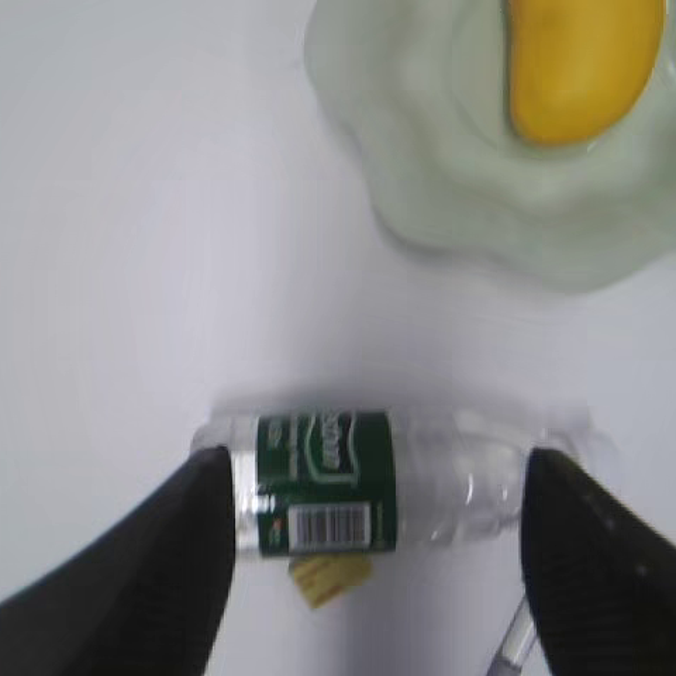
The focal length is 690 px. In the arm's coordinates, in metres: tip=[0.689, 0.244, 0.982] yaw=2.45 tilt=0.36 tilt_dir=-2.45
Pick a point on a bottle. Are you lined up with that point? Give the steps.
Bottle: pixel (397, 478)
Where the gripper would land: (339, 380)
Offset right in the image ~ 0.022 m
Offset up in the image ~ -0.033 m
Image right, in the arm's axes = (cos(yaw), sin(yaw)) = (cos(2.45), sin(2.45)) = (-0.770, 0.638)
Image up, in the arm's axes = (-sin(yaw), cos(yaw)) = (-0.638, -0.770)
Move = offset right * image right + offset up * image up = 0.022 * (-0.770, 0.638) + (-0.033) * (-0.638, -0.770) = (0.004, 0.039) m
Goal = tip + move = (0.689, 0.244) + (0.004, 0.039) = (0.693, 0.283) m
Distance to move = sqrt(0.004**2 + 0.039**2) = 0.039 m
Lined up (within 0.02 m)? 0.039 >= 0.02, so no
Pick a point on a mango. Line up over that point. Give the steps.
Mango: pixel (582, 55)
Where the gripper would land: (339, 380)
Offset right in the image ~ 0.094 m
Offset up in the image ~ 0.133 m
Image right, in the arm's axes = (cos(yaw), sin(yaw)) = (cos(2.45), sin(2.45)) = (-0.770, 0.638)
Image up, in the arm's axes = (-sin(yaw), cos(yaw)) = (-0.638, -0.770)
Move = offset right * image right + offset up * image up = 0.094 * (-0.770, 0.638) + 0.133 * (-0.638, -0.770) = (-0.157, -0.042) m
Goal = tip + move = (0.689, 0.244) + (-0.157, -0.042) = (0.532, 0.202) m
Distance to move = sqrt((-0.157)**2 + (-0.042)**2) = 0.163 m
Lined up before moving (within 0.02 m)? 0.163 >= 0.02, so no
